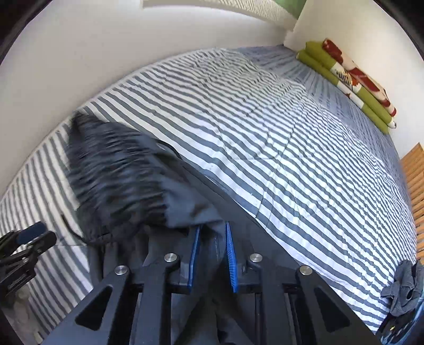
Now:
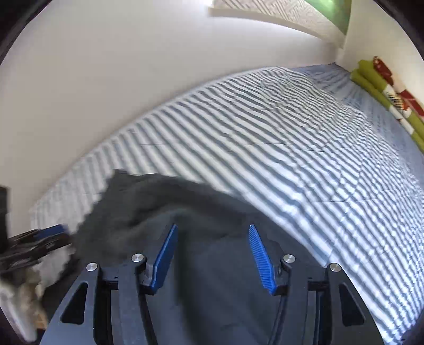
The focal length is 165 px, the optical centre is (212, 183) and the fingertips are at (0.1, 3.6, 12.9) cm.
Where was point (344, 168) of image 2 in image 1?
[273, 130]
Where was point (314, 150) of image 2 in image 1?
[239, 116]
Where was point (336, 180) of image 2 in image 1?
[262, 139]
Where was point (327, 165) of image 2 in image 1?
[252, 128]
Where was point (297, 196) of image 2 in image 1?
[217, 155]
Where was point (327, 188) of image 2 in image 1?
[252, 147]
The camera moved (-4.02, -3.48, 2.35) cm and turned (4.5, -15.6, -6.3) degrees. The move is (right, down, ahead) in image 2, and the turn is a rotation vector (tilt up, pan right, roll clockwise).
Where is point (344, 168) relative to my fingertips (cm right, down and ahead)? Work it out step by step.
In image 1: (273, 130)
Lens distortion: significant, but it mostly cancels in the depth
Corrected for the turn = (273, 130) rotated by (-4.5, 15.6, 6.3) degrees = (335, 147)
Disparity in y = 147 − 168 = -21 px
Pixels from centre = 147 − 183 = -36 px
Depth = (focal length × move down − pixels from centre × move ahead) ÷ disparity = (165 × (-3.48) − (-36) × 2.35) ÷ (-21) = (-574.2 − (-84.6)) ÷ (-21) = -489.6 ÷ (-21) = 23.3 cm
Right of the camera ≈ 24.7 cm
Down from the camera ≈ -2.7 cm
From the fingertips = (right, down, depth) − fingertips = (24.7, -2.7, 23.3) − (0.1, 3.6, 12.9) = (24.6, -6.3, 10.4) cm
Would the fingertips close on that exact spot? no
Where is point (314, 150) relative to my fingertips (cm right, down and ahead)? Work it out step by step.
In image 1: (239, 116)
Lens distortion: too large to triangulate
Depth ≈ 24.2 cm
Right of the camera ≈ 17.6 cm
Down from the camera ≈ -5.6 cm
From the fingertips = (right, down, depth) − fingertips = (17.6, -5.6, 24.2) − (0.1, 3.6, 12.9) = (17.5, -9.2, 11.3) cm
Would the fingertips close on that exact spot? no
